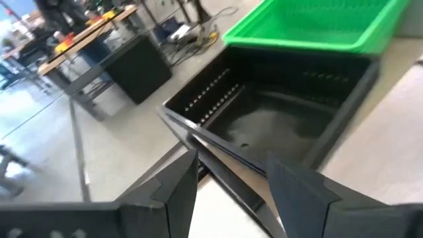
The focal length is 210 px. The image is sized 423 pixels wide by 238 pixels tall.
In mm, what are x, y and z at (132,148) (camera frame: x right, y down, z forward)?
(-802, 275, 2135)

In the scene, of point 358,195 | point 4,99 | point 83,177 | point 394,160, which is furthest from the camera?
point 4,99

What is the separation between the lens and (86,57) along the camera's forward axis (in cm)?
253.0

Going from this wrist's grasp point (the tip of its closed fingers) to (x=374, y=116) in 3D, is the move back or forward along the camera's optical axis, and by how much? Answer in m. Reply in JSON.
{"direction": "forward", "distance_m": 0.233}

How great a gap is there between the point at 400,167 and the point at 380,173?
0.02 metres

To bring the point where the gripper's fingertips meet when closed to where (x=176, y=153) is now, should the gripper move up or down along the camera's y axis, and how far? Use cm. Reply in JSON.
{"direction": "down", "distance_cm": 25.9}

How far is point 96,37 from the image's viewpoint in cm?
243.0

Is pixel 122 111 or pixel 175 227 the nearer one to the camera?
pixel 175 227

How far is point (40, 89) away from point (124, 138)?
368.5 centimetres

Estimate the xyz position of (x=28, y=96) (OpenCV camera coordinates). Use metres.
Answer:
(-3.954, -0.528, 4.531)

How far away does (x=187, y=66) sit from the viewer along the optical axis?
2.79 meters

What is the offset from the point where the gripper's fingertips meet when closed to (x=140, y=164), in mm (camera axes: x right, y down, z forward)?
(-661, 372, 1815)

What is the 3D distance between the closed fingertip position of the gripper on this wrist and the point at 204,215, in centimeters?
28.7

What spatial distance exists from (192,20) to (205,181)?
3.21m

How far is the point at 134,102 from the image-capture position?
2617mm

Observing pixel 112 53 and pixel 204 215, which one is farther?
pixel 112 53

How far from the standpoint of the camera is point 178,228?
0.07m

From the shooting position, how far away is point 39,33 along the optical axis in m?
2.61

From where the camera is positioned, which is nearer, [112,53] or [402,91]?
[402,91]

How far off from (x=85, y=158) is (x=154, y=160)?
105.4cm

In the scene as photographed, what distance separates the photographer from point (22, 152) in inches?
128.08

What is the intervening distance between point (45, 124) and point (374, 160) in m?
4.57

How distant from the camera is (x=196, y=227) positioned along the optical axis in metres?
0.35

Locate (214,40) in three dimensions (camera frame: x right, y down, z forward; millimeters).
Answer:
(24, -1098, 2925)

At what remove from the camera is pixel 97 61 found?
2544mm

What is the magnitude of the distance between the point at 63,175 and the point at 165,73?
5.334ft

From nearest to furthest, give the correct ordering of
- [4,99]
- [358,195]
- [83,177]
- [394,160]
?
1. [358,195]
2. [394,160]
3. [83,177]
4. [4,99]
